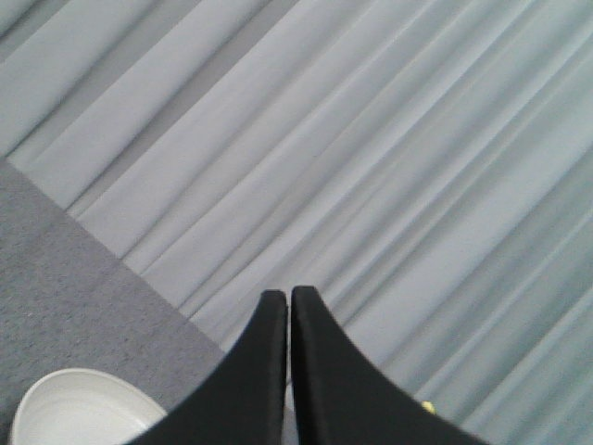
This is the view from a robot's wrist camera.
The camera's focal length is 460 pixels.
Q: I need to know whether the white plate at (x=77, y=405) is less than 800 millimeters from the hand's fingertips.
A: yes
